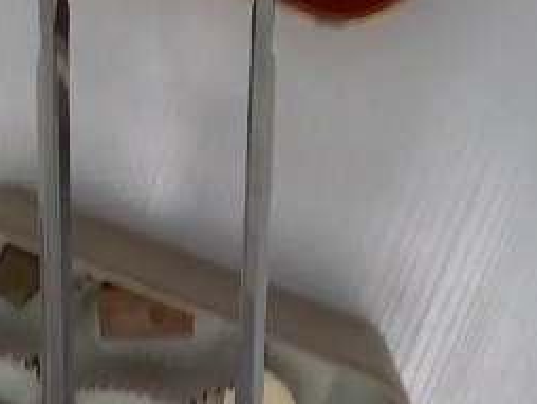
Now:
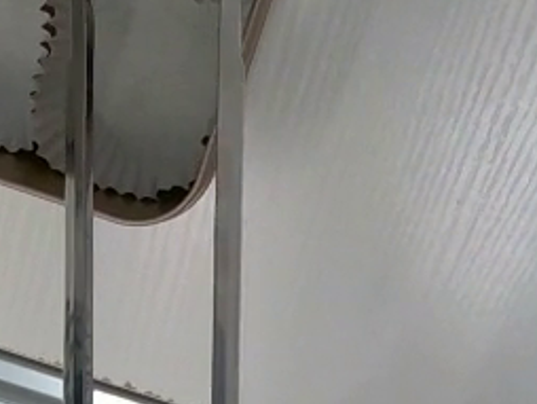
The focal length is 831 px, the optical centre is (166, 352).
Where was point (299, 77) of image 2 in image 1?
out of view
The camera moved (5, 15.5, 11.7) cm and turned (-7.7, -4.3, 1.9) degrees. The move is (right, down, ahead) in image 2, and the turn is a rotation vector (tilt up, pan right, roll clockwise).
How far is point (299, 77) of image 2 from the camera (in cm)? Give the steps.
Match in image 1: out of view, so can't triangulate
Depth ≈ 25.9 cm
